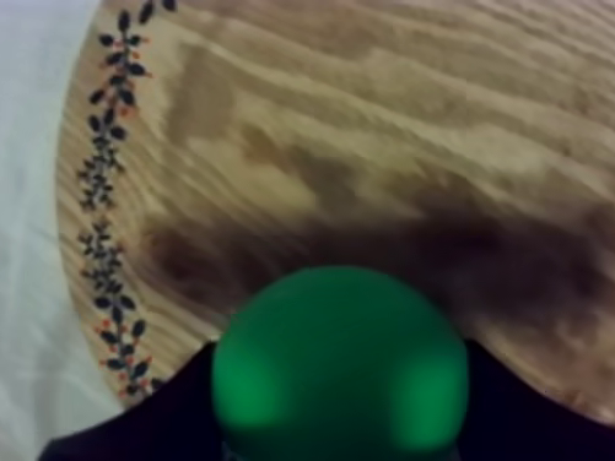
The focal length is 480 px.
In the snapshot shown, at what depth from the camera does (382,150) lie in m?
0.164

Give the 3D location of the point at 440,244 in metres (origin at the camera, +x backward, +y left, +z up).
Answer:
(-0.161, -0.046, -0.005)

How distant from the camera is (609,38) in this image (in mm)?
133

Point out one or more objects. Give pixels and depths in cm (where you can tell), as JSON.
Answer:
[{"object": "green pear", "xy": [340, 368]}, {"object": "wooden board", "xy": [408, 147], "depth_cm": 16.2}]

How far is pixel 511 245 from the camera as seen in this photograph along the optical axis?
0.505 ft

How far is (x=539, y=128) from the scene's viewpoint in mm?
147

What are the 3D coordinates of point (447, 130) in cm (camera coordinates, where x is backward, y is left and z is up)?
(-15.7, -4.8, 3.5)

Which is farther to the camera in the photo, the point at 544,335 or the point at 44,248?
the point at 44,248

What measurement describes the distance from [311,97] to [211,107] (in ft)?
0.128

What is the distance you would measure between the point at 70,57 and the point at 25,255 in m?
0.104

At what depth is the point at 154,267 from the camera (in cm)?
18.9

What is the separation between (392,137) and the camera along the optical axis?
163 millimetres

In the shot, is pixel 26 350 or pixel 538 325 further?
pixel 26 350

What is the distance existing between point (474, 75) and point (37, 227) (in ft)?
0.692

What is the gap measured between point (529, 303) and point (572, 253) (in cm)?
2.4

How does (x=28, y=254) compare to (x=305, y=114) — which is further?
(x=28, y=254)

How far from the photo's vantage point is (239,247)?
0.179 metres

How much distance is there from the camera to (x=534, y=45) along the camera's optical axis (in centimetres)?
14.3
